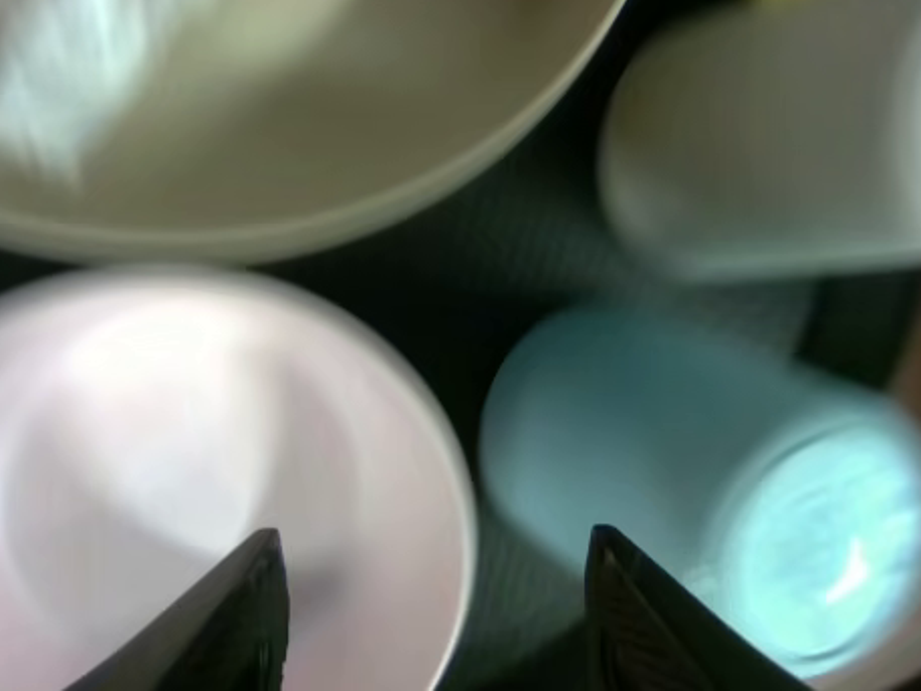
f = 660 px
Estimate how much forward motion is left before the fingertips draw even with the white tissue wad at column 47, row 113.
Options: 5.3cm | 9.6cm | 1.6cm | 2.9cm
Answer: 5.3cm
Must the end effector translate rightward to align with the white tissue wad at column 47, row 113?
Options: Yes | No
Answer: No
